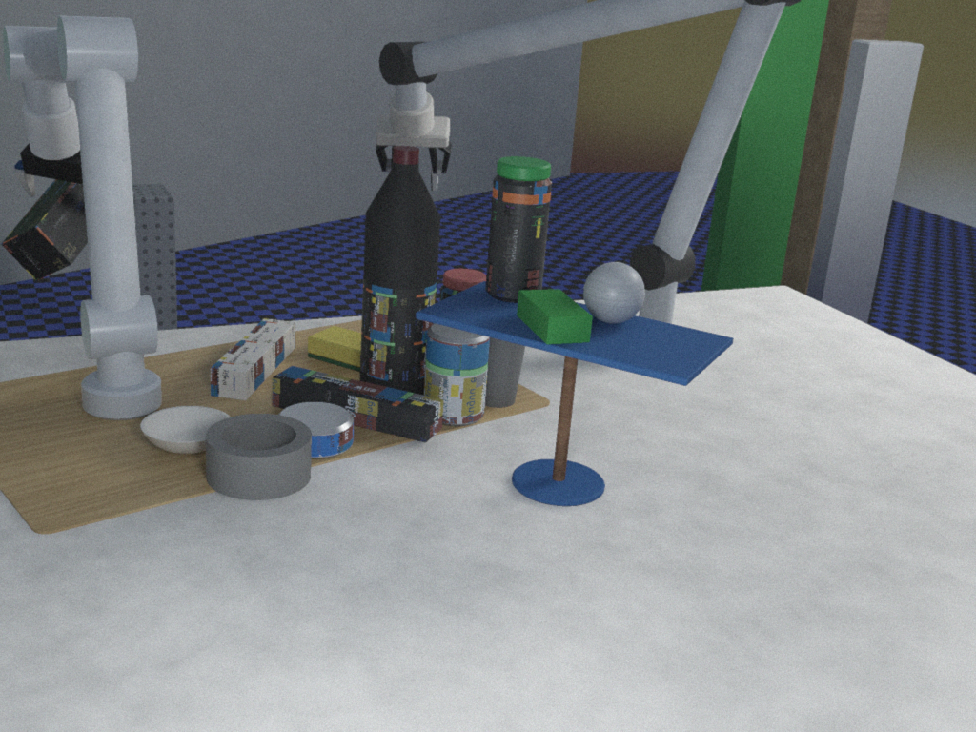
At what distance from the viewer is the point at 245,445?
4.007 ft

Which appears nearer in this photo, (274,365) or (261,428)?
(261,428)

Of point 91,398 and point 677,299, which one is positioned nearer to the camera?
point 91,398

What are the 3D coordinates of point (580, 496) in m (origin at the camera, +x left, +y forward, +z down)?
(-0.097, 1.198, 0.136)

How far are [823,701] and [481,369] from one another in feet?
1.880

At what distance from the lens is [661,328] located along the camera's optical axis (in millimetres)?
1180

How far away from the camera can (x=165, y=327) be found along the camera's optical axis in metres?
3.395

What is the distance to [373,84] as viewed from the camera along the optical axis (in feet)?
16.824

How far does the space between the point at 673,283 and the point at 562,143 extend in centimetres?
495.7

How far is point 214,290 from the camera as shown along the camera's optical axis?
13.514 ft

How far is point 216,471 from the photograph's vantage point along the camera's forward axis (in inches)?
45.33

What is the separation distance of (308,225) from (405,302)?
383.6 cm

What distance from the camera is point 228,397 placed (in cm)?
138.1

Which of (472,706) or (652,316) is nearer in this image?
(472,706)

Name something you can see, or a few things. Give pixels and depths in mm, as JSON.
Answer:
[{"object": "sponge", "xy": [336, 347], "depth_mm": 1499}]

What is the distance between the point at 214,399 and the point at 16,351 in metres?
0.308

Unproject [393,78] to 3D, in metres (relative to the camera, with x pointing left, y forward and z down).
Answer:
(0.143, 1.719, -0.432)

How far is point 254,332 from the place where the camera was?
1495 mm
